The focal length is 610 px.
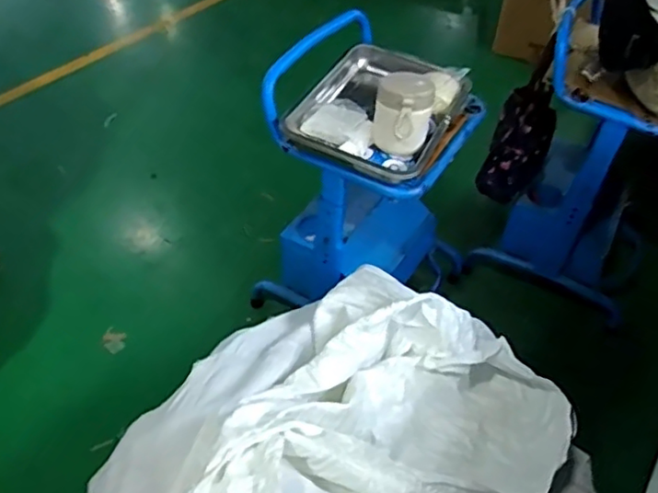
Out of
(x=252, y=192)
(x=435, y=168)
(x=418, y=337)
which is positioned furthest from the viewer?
(x=252, y=192)

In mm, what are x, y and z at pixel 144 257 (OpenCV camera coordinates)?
(-500, 29, 1667)

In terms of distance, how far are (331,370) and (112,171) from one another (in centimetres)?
131.9

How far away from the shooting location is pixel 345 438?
75.7 cm

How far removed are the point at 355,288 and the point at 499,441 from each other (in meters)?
0.331

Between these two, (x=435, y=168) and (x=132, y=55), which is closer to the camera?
(x=435, y=168)

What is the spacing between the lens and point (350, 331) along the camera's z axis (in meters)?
0.899

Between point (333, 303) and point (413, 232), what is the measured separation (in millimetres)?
548

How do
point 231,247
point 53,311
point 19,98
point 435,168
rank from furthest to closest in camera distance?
point 19,98 → point 231,247 → point 53,311 → point 435,168

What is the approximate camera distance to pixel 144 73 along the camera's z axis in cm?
243.4

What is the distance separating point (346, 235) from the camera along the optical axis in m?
1.371

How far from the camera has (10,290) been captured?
1.515 meters

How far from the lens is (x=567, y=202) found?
4.720 feet

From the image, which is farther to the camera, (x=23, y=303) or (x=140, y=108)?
(x=140, y=108)

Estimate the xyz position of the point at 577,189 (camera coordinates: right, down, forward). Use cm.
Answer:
(56.1, -12.8, 138.7)

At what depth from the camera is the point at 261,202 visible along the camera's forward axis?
1.870 metres

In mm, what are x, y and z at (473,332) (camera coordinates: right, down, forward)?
(239, 142, 1015)

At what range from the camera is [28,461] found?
1253mm

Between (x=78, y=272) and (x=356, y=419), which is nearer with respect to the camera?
(x=356, y=419)

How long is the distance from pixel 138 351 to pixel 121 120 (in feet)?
3.419

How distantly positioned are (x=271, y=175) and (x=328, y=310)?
1.037m

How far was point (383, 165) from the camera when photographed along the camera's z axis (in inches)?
43.38

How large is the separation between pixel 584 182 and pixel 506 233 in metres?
0.304
